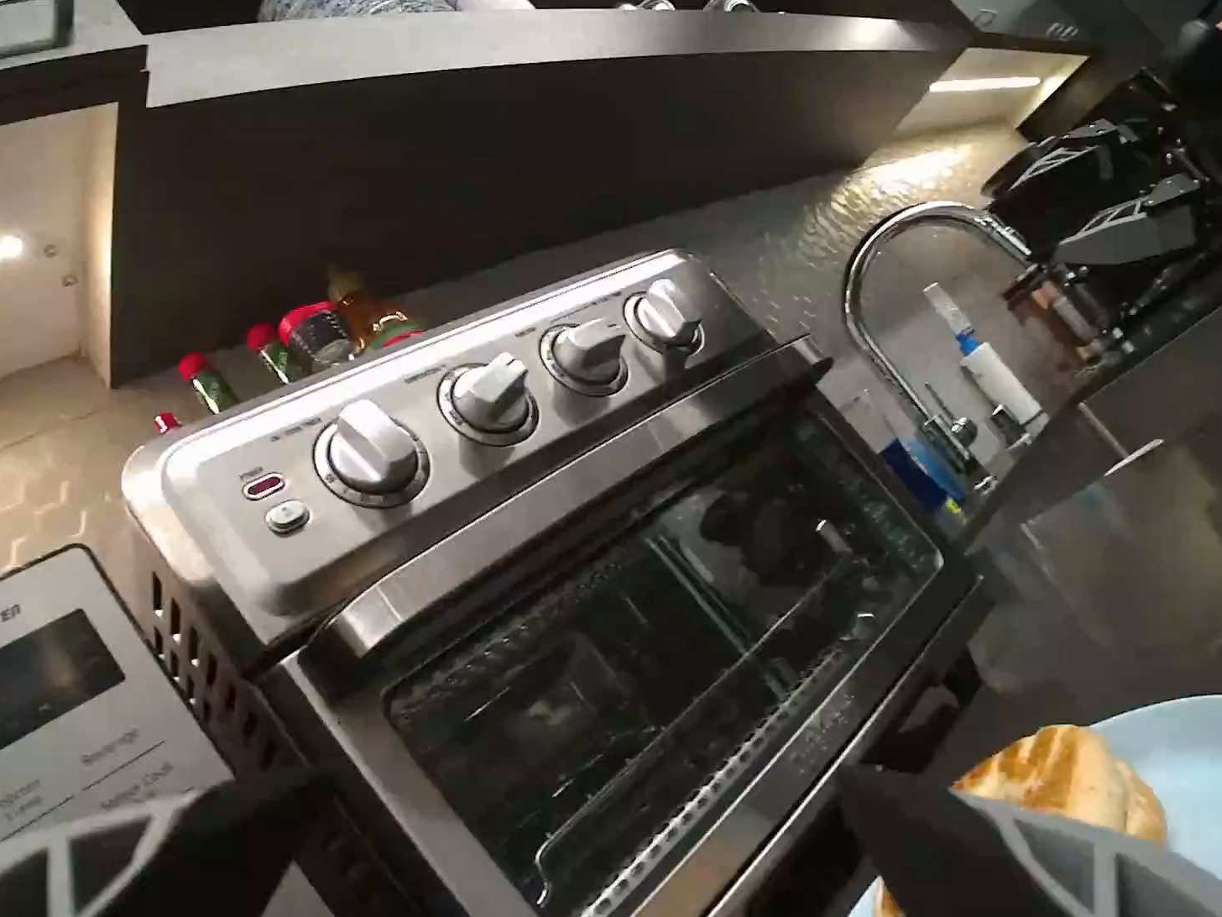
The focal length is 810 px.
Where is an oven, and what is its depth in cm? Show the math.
Pixel: (585, 683)
Opposite edges: (350, 368), (802, 832)
Apparent size = sqrt((802 - 350)^2 + (832 - 368)^2) = 648 px
True size ≈ 30.0 cm
Distance = focal length * true size / apparent size = 810 * 30.0 / 648 = 37.5 cm
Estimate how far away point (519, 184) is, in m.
0.871
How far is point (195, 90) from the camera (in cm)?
50.8
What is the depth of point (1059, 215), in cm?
47.3
